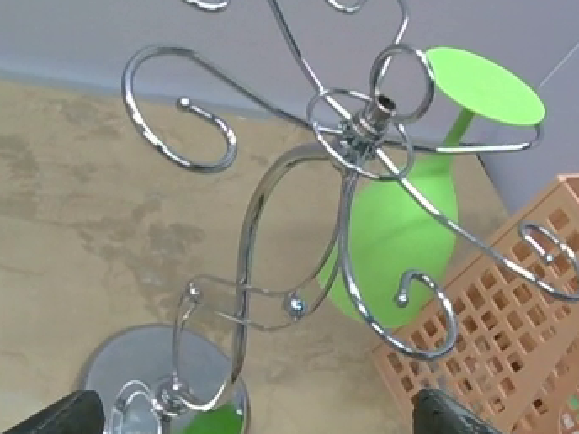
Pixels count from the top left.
Distance of point (184,145) from the lens? Round it. 0.74 m.
Is point (409,152) farther from the camera than point (106,34), or is it the other way around? Point (106,34).
Checking: how far is point (192,357) from my camera right now? Round it. 0.55 m.
